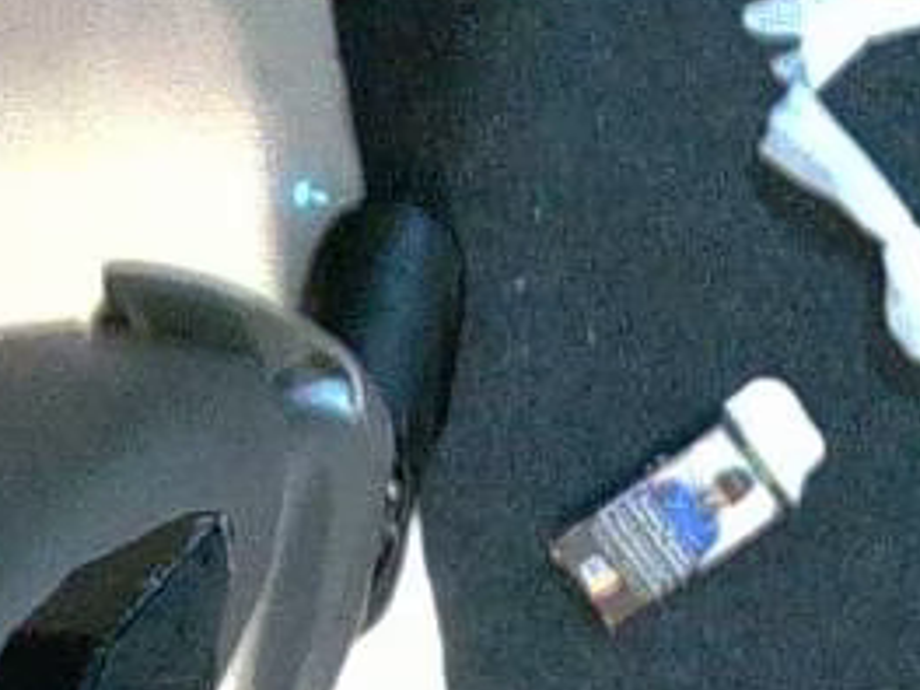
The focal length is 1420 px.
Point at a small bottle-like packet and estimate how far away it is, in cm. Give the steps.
Location: (711, 499)
Endpoints: (585, 595), (806, 417)
Apparent span = sqrt((806 - 585)^2 + (595 - 417)^2) = 284 px
Real span: about 12.3 cm
Depth = focal length * real span / apparent span = 1420 * 12.3 / 284 = 61.5 cm
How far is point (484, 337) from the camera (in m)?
0.619
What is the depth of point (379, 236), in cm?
59.5
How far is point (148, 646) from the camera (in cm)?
9.4
